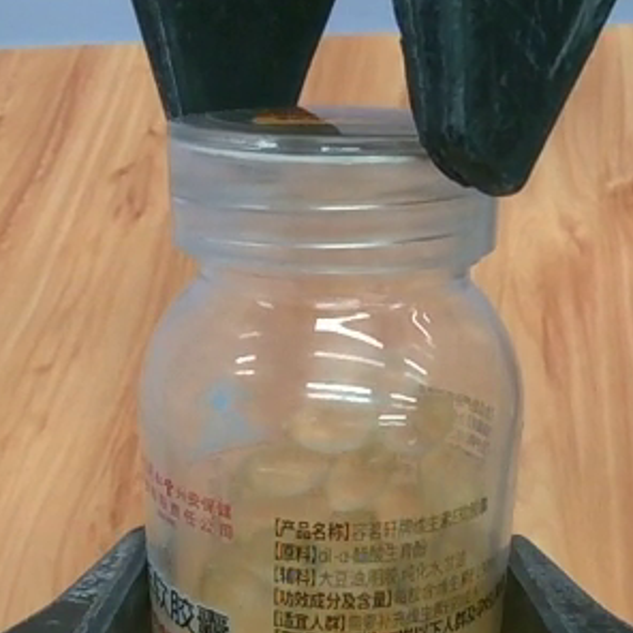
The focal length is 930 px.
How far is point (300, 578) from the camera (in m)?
0.10
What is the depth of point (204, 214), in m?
0.10
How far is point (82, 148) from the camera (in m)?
0.62
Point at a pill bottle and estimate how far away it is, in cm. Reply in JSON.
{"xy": [328, 371], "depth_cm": 9.9}
